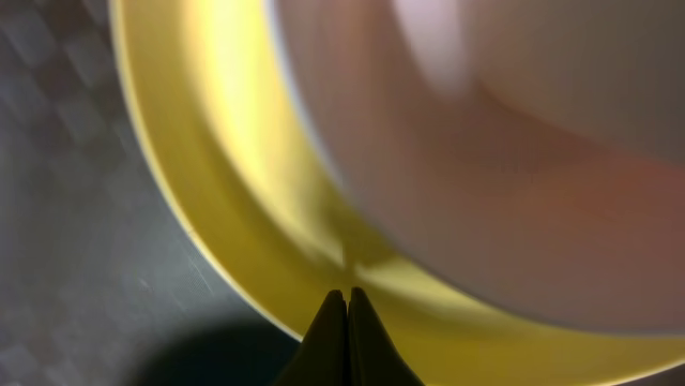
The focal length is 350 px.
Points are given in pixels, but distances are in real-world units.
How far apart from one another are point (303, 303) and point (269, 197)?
0.04m

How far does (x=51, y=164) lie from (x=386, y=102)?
10.6cm

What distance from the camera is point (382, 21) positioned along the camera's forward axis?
0.09 m

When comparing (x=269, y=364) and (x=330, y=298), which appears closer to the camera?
(x=330, y=298)

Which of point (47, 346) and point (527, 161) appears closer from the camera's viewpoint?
point (527, 161)

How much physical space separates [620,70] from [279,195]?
102 millimetres

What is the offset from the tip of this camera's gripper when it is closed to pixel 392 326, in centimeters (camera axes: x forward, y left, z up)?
(1.6, -1.7, -0.8)

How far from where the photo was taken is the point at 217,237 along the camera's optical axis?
4.03 inches

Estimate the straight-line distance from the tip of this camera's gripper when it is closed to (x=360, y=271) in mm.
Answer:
20

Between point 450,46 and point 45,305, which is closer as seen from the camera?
point 450,46

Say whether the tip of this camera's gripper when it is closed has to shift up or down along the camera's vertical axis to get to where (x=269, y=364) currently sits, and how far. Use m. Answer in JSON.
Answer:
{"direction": "down", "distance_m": 0.027}

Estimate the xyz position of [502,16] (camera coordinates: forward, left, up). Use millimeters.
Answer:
(92, -44, 47)

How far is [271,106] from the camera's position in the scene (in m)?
0.10

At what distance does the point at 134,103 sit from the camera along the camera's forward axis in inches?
3.50

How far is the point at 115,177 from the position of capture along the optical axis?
108mm

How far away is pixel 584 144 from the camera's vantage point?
0.327 feet

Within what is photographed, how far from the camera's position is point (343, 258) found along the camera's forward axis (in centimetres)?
11.0

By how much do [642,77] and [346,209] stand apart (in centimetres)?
9.0

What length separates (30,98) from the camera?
10.3cm

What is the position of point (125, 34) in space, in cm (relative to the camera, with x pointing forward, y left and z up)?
(8.5, 5.2, 3.8)

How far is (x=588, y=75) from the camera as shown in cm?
9.5

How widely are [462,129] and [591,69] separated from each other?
0.04 metres

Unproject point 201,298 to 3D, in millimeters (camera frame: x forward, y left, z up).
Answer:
(118, 47, -36)

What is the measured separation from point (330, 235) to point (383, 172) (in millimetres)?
26

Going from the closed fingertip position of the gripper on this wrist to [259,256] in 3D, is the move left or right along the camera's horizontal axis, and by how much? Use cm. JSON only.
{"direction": "left", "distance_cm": 2.4}
